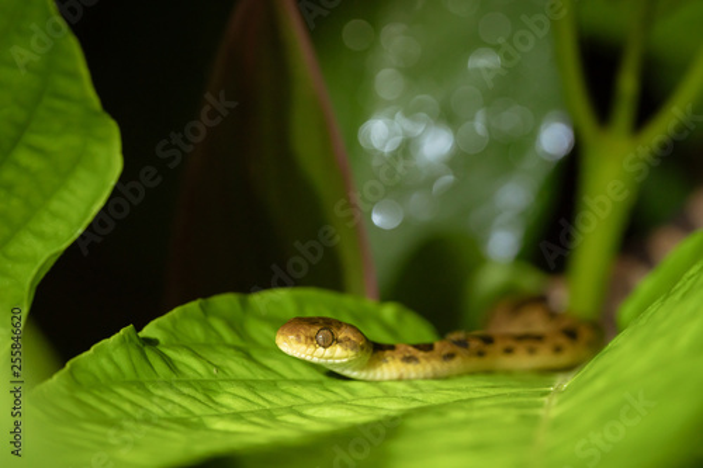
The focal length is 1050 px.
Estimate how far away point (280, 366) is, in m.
0.225
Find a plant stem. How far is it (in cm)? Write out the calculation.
Location: (599, 219)
Edges: (584, 318), (613, 134)
Span in pixels = √((613 - 584)² + (318 - 134)²) = 186 px
Real span ≈ 5.5 cm
Depth = focal length · real span / span in pixels = 1050 · 5.5 / 186 = 31.0 cm
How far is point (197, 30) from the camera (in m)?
0.315
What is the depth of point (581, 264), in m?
0.312
